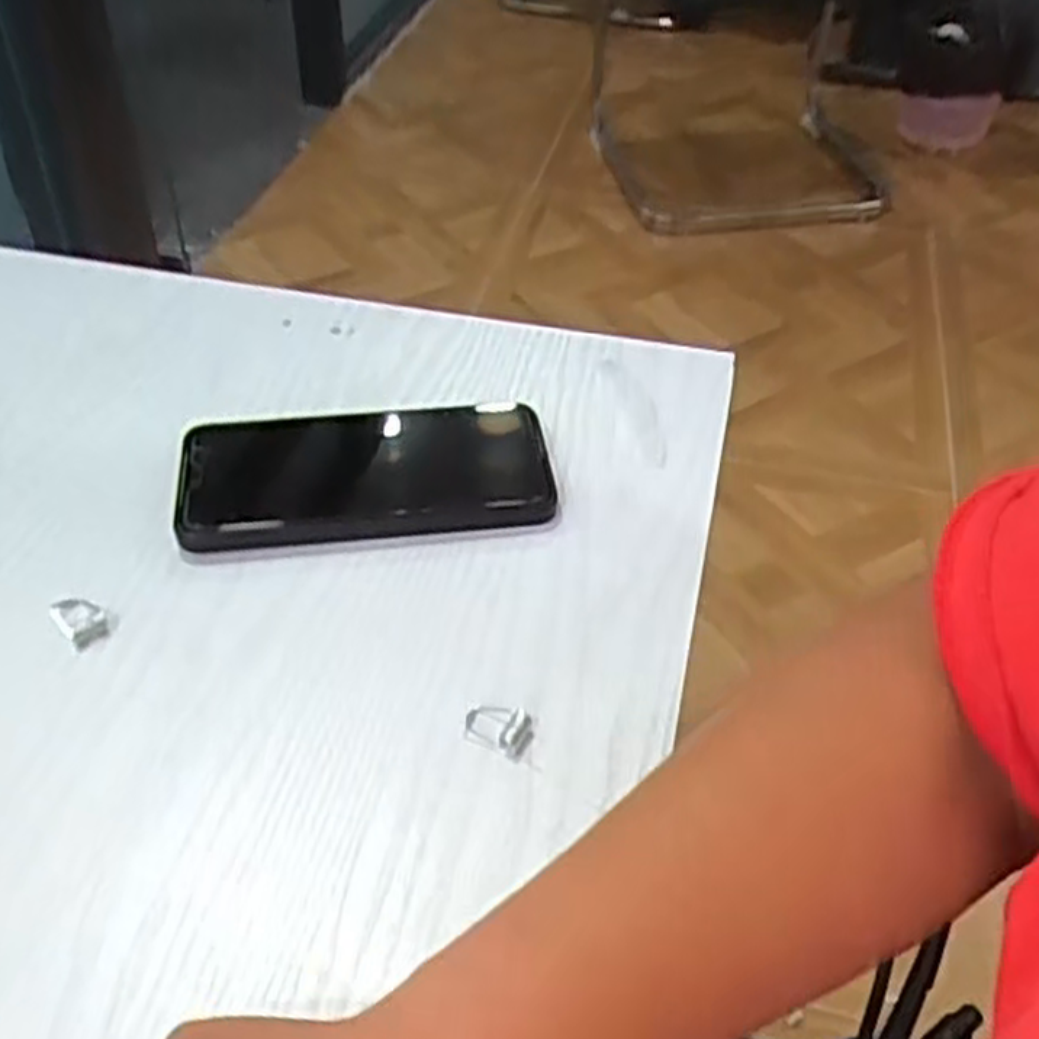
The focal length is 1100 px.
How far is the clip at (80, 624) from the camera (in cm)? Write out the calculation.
Endpoints: (57, 601), (88, 648)
Real size: about 2.2 cm
Size in the image = sqrt((88 - 57)^2 + (648 - 601)^2) = 56 px
Distance from the camera = focal length * real size / size in the image = 1100 * 2.2 / 56 = 43.2 cm
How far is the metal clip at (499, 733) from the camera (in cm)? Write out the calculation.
Endpoints: (464, 732), (534, 732)
Real size: about 2.5 cm
Size in the image = 534 - 464 = 70 px
Distance from the camera = focal length * real size / size in the image = 1100 * 2.5 / 70 = 39.3 cm
